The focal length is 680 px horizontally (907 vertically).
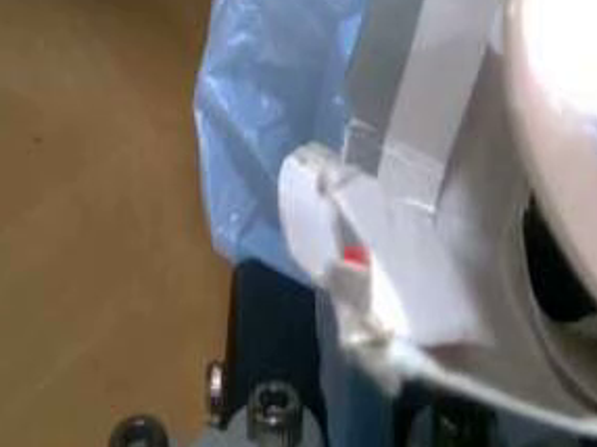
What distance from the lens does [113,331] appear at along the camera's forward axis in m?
0.762

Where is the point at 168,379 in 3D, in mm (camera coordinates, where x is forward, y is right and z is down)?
(765, -149, 133)

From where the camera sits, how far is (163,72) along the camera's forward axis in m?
0.937

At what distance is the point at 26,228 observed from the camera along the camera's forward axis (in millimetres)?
770

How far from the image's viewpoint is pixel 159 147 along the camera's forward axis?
2.905 ft

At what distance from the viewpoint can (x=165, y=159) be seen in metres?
0.882

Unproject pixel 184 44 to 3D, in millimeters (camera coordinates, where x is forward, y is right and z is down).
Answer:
(971, -163, -191)

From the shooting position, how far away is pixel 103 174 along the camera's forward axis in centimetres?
83.8

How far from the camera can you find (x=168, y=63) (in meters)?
0.946

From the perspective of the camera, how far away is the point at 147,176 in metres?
0.861

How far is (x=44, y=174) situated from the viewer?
2.647ft
